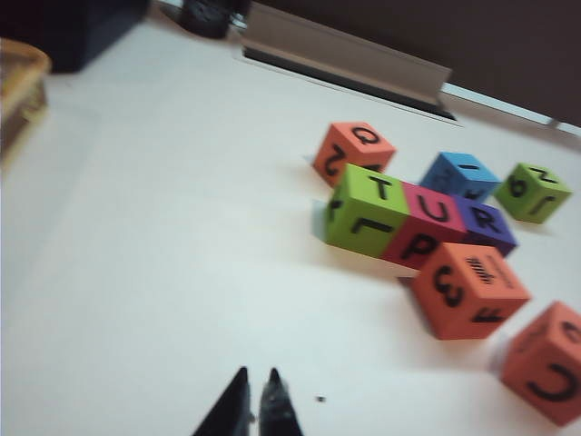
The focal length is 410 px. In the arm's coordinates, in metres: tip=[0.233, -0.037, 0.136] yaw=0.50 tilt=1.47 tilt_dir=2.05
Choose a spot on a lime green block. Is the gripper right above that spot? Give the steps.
Lime green block: at (368, 211)
Where the gripper would land: below the picture
Gap right in the picture ≈ 0.083 m
Gap up in the picture ≈ 0.206 m
Picture right, in the arm's axes = (cos(yaw), sin(yaw)) = (cos(0.50), sin(0.50)) = (0.878, 0.479)
Picture up, in the arm's axes = (-sin(yaw), cos(yaw)) = (-0.479, 0.878)
Move = gap right * picture right + gap up * picture up = 0.083 * (0.878, 0.479) + 0.206 * (-0.479, 0.878) = (-0.026, 0.221) m
Goal = tip + move = (0.233, -0.037) + (-0.026, 0.221) = (0.207, 0.184) m
Length of the move = sqrt((-0.026)^2 + 0.221^2) = 0.223 m
Lined up (within 0.02 m)? 0.223 >= 0.02, so no
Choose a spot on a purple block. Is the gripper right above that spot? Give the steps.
Purple block: at (487, 229)
Where the gripper would land: below the picture
Gap right in the picture ≈ 0.188 m
Gap up in the picture ≈ 0.221 m
Picture right, in the arm's axes = (cos(yaw), sin(yaw)) = (cos(0.50), sin(0.50)) = (0.878, 0.479)
Picture up, in the arm's axes = (-sin(yaw), cos(yaw)) = (-0.479, 0.878)
Move = gap right * picture right + gap up * picture up = 0.188 * (0.878, 0.479) + 0.221 * (-0.479, 0.878) = (0.059, 0.284) m
Goal = tip + move = (0.233, -0.037) + (0.059, 0.284) = (0.292, 0.247) m
Length of the move = sqrt(0.059^2 + 0.284^2) = 0.290 m
Lined up (within 0.02 m)? 0.290 >= 0.02, so no
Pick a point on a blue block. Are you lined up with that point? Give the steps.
Blue block: at (457, 173)
Where the gripper would land: below the picture
Gap right in the picture ≈ 0.191 m
Gap up in the picture ≈ 0.314 m
Picture right, in the arm's axes = (cos(yaw), sin(yaw)) = (cos(0.50), sin(0.50)) = (0.878, 0.479)
Picture up, in the arm's axes = (-sin(yaw), cos(yaw)) = (-0.479, 0.878)
Move = gap right * picture right + gap up * picture up = 0.191 * (0.878, 0.479) + 0.314 * (-0.479, 0.878) = (0.017, 0.367) m
Goal = tip + move = (0.233, -0.037) + (0.017, 0.367) = (0.250, 0.330) m
Length of the move = sqrt(0.017^2 + 0.367^2) = 0.367 m
Lined up (within 0.02 m)? 0.367 >= 0.02, so no
